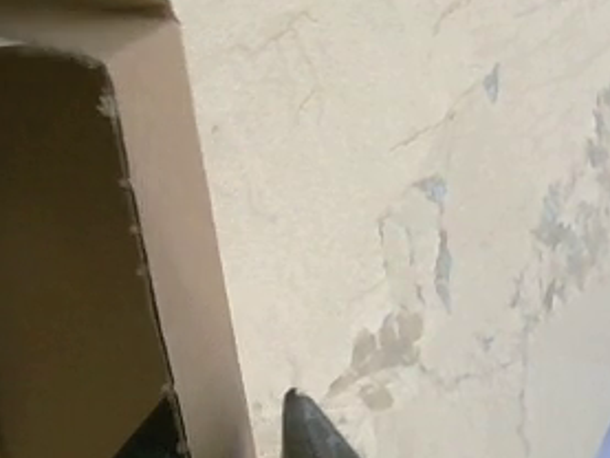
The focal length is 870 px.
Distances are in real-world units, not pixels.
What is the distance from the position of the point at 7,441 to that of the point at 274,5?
0.17 m

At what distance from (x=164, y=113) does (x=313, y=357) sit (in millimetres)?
227

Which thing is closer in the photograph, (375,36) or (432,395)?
(375,36)

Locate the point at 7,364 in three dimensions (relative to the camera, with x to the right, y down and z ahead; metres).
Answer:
(-0.075, 0.034, 0.211)

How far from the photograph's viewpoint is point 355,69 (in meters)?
0.34

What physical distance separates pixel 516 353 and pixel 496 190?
0.343 feet

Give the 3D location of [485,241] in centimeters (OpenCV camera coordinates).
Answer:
(9.1, 0.7, 44.7)

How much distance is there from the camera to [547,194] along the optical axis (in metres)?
0.51

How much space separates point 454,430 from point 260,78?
23.3 cm

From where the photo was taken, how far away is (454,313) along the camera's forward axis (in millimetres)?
429

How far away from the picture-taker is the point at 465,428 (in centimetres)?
45.6

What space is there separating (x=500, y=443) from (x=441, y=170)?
0.599ft

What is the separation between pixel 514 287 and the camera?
48.3 cm

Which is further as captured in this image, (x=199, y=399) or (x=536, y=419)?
(x=536, y=419)

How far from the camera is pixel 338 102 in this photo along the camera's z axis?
13.11 inches

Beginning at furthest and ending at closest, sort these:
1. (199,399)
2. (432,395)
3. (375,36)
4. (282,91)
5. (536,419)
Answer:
(536,419) → (432,395) → (375,36) → (282,91) → (199,399)

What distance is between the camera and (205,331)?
126mm

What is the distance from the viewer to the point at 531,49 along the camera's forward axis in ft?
1.52

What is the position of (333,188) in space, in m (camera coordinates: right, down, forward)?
(0.010, -0.015, 0.336)

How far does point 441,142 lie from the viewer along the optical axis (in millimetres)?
399

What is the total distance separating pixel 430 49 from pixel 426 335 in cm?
12.9

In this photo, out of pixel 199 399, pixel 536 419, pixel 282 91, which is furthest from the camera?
pixel 536 419
